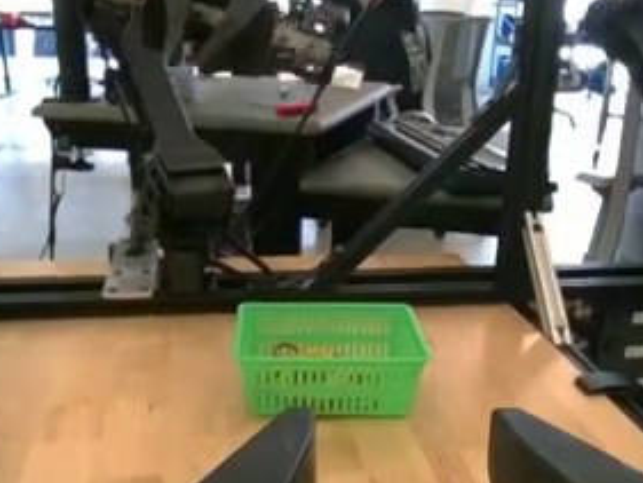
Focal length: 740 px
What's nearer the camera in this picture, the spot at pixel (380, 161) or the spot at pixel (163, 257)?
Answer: The spot at pixel (163, 257), by the look of it.
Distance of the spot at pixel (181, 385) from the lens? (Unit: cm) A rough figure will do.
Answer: Around 63 cm.
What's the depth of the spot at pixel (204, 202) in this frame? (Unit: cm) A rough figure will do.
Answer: Maybe 74 cm.
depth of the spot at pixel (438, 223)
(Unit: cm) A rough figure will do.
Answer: Around 101 cm.
